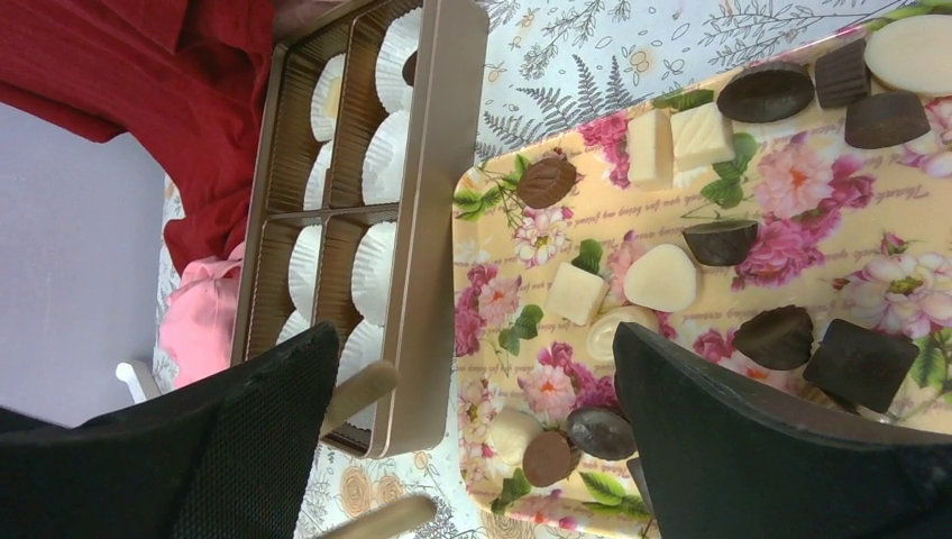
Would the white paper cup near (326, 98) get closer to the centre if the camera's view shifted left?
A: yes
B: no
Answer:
A
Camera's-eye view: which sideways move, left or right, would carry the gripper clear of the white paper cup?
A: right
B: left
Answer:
A
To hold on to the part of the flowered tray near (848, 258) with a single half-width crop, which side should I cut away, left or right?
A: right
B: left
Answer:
B
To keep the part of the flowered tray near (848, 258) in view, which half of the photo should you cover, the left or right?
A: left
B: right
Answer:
A
